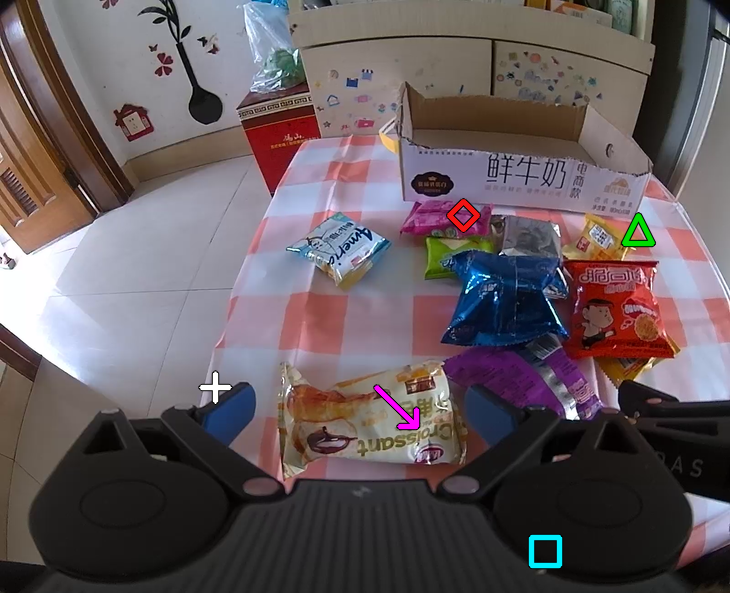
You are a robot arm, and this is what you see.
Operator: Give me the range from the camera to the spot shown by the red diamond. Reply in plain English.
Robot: The distance between the lens and the spot shown by the red diamond is 11.1 inches.
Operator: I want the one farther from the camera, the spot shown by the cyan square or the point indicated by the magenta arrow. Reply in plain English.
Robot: Looking at the spot shown by the cyan square and the point indicated by the magenta arrow, the one further back is the point indicated by the magenta arrow.
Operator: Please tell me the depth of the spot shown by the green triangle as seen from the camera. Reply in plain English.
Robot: The spot shown by the green triangle has a depth from the camera of 11.5 inches.
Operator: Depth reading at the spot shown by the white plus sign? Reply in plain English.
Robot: The camera's distance to the spot shown by the white plus sign comes out to 10.5 inches.
